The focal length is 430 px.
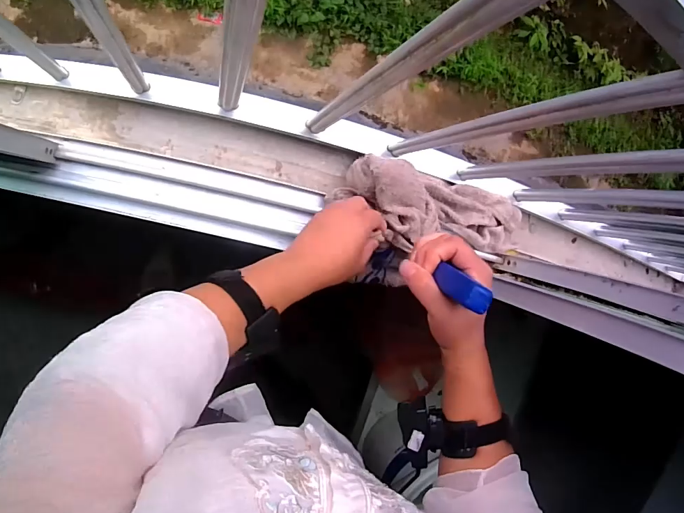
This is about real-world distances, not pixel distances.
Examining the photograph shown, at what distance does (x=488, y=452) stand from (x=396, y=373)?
0.875 meters

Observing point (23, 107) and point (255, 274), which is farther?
point (23, 107)

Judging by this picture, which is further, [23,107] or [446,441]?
[23,107]

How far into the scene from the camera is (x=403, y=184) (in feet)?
1.600

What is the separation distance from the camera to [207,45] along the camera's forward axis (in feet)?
5.760

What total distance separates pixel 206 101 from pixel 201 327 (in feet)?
1.019

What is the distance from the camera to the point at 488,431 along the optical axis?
35.1 cm

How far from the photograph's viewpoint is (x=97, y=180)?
0.430m

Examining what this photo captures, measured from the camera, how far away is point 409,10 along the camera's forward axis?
74.86 inches

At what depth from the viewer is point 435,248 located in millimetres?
352

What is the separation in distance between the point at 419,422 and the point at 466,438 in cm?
5.8

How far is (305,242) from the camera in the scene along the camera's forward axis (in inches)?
16.04

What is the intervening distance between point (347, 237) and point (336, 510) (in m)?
0.248

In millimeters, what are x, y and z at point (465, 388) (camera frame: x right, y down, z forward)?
(114, 115, 358)

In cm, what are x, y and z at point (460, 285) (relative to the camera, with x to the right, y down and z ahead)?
(9.1, 2.1, 31.7)

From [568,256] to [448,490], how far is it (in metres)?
0.509

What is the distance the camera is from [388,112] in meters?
2.041

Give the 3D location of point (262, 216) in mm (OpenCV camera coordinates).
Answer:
(-93, -47, 499)

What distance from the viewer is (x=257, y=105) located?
1.643 feet

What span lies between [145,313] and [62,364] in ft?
0.241
